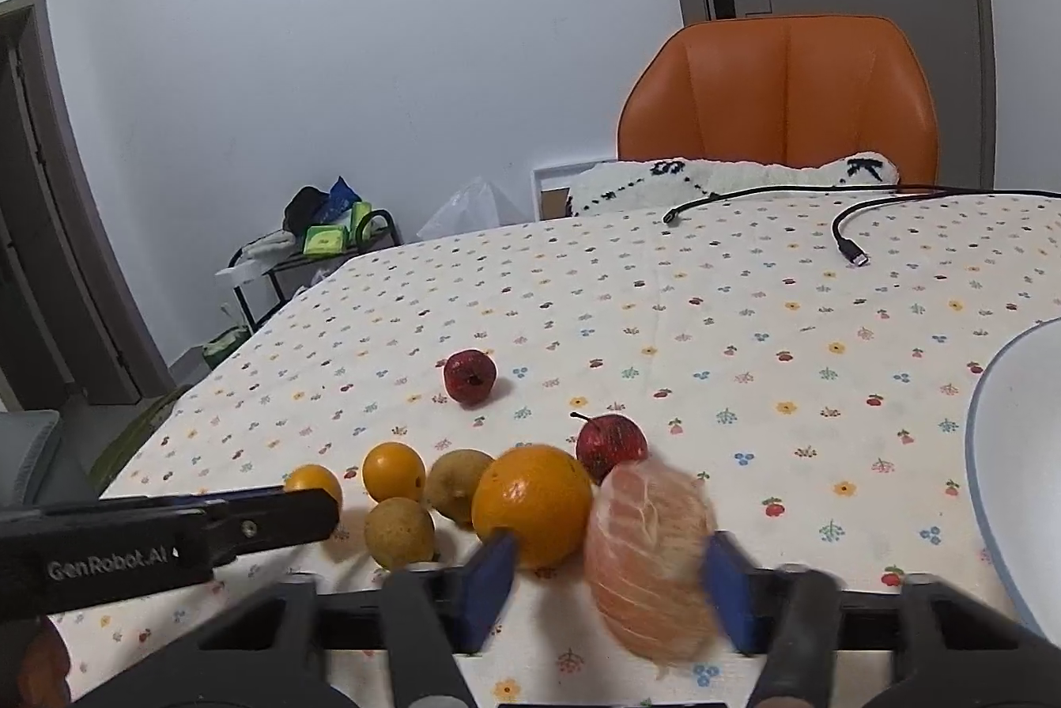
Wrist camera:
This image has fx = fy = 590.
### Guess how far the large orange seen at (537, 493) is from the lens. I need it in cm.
17.1 cm or so.

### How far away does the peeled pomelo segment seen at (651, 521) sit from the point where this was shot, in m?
Close to 0.154 m.

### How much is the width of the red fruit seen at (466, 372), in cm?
2.4 cm or so.

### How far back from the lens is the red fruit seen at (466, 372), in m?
It's about 0.263 m away.

